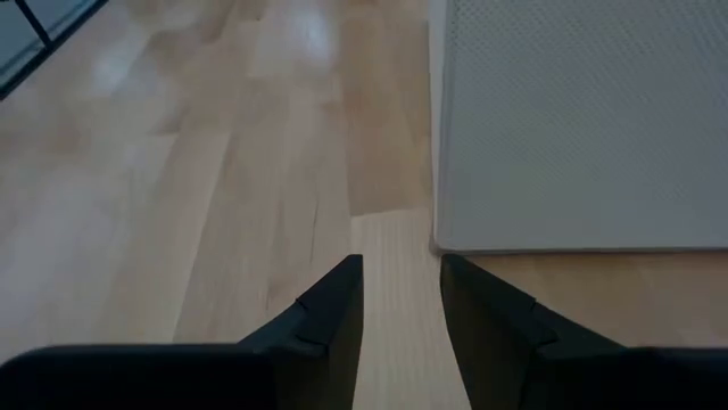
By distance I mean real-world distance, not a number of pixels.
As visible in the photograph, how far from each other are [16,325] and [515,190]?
251 millimetres

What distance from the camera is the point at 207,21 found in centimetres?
42.1

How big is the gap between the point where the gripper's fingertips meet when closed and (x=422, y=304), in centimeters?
6.6

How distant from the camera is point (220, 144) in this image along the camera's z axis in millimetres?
264

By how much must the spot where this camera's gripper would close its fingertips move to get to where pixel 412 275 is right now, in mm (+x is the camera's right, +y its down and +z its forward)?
(11, 14, 70)

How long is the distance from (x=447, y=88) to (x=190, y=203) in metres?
0.174

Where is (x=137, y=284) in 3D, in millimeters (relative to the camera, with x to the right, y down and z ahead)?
(-121, 40, 193)

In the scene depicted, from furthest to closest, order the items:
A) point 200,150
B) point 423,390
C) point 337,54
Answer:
point 337,54, point 200,150, point 423,390

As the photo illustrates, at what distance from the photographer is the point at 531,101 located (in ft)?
0.424

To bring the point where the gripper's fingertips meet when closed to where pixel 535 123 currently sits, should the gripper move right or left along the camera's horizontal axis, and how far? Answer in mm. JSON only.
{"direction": "right", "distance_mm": 51}

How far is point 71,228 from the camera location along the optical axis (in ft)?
0.737

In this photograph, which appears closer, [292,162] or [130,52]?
[292,162]

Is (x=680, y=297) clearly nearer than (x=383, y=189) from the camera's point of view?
Yes

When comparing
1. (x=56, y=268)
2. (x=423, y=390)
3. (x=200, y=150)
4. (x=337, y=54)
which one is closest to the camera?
(x=423, y=390)

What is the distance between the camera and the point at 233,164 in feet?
0.811

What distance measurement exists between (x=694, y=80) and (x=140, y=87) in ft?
1.275

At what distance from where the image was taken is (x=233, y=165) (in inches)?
9.70

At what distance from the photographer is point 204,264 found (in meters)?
0.197

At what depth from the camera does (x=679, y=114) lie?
128 millimetres

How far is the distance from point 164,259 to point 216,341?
6.4cm

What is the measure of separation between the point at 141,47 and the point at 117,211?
0.850 feet

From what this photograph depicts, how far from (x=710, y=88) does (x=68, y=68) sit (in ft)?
1.676

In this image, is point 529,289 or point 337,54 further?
point 337,54

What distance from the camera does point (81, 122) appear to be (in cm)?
30.6

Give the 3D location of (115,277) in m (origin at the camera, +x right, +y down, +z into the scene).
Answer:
(-0.136, 0.037, 0.197)

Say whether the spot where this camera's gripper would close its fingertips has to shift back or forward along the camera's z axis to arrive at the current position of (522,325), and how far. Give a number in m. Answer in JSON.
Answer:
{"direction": "back", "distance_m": 0.045}

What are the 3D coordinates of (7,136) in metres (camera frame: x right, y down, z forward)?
(-0.300, -0.060, 0.305)
